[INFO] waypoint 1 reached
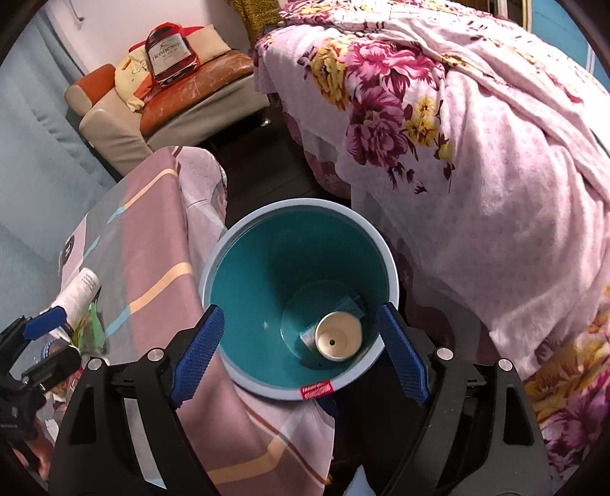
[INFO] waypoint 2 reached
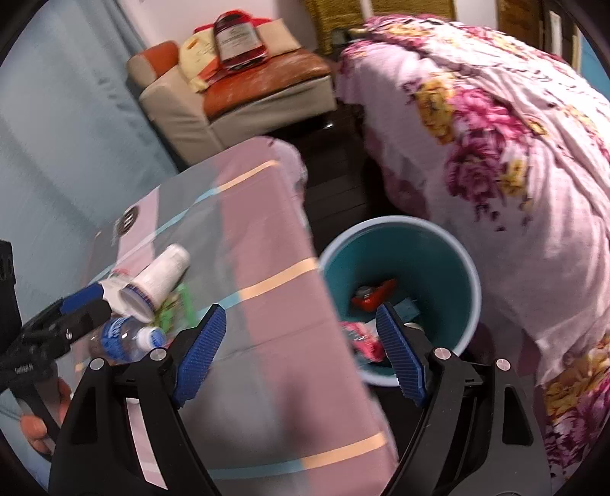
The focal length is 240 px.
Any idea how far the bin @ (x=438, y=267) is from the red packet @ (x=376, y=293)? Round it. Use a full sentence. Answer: Going straight from the bin @ (x=438, y=267) to the red packet @ (x=376, y=293) covers 16 centimetres.
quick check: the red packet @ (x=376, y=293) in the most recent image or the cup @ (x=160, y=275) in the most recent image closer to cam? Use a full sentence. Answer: In the comparison between the red packet @ (x=376, y=293) in the most recent image and the cup @ (x=160, y=275) in the most recent image, the closer to the camera is the cup.
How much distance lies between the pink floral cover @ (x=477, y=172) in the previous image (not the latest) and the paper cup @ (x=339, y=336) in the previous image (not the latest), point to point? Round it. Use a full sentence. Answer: As the crow flies, the pink floral cover @ (x=477, y=172) in the previous image (not the latest) to the paper cup @ (x=339, y=336) in the previous image (not the latest) is 29 centimetres.
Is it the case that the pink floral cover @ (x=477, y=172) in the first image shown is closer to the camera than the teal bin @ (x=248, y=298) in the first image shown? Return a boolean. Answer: True
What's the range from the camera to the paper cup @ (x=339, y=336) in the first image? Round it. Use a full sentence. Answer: The paper cup @ (x=339, y=336) in the first image sits 34 centimetres from the camera.
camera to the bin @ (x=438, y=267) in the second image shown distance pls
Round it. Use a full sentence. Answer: From where the picture was taken, the bin @ (x=438, y=267) in the second image shown is about 33 centimetres away.
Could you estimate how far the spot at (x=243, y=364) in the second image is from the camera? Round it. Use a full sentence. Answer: From where the picture was taken, the spot at (x=243, y=364) in the second image is about 23 centimetres away.
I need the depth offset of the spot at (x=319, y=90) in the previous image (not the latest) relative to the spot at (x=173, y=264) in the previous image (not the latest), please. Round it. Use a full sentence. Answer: The depth gap between the spot at (x=173, y=264) in the previous image (not the latest) and the farther spot at (x=319, y=90) in the previous image (not the latest) is 9 centimetres.
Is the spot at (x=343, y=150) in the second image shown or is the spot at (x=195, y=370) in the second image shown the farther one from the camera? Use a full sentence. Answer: Of the pair the spot at (x=343, y=150) in the second image shown and the spot at (x=195, y=370) in the second image shown, the one farther out is the spot at (x=343, y=150) in the second image shown.
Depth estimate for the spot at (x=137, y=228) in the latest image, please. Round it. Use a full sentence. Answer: The estimated depth of the spot at (x=137, y=228) in the latest image from the camera is 42 centimetres.
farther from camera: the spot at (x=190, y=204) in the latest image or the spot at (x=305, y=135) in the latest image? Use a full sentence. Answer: Depth comparison of the spot at (x=190, y=204) in the latest image and the spot at (x=305, y=135) in the latest image: the farther is the spot at (x=305, y=135) in the latest image.
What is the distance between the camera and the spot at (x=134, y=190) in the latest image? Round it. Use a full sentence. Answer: Judging by eye, the spot at (x=134, y=190) in the latest image is 74 centimetres from the camera.
